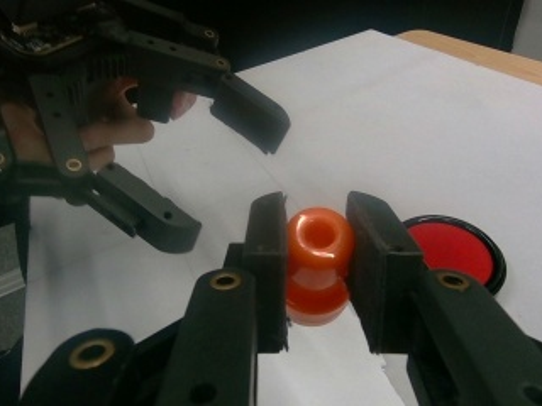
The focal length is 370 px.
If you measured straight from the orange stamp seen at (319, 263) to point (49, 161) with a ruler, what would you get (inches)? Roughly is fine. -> It comes to 4 in.
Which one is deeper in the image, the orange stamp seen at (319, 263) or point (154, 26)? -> Point (154, 26), by depth.
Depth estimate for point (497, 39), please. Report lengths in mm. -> It's about 1136 mm away.
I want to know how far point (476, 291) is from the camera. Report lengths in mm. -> About 65 mm.
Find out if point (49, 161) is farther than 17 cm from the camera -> No.
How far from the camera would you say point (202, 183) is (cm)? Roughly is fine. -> 33 cm or so.
